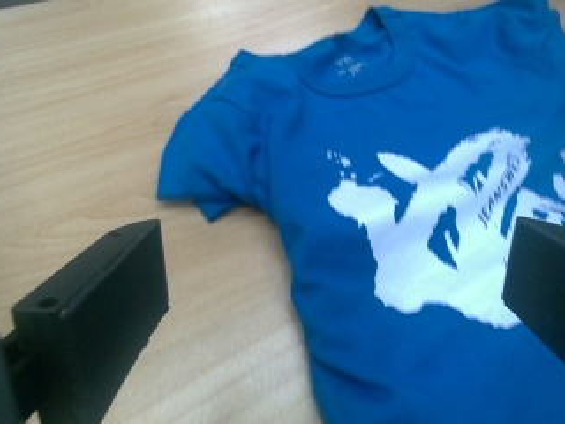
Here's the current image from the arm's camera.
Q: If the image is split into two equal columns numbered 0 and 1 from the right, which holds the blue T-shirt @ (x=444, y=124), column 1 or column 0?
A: Column 0
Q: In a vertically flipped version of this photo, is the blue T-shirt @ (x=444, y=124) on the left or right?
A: Right
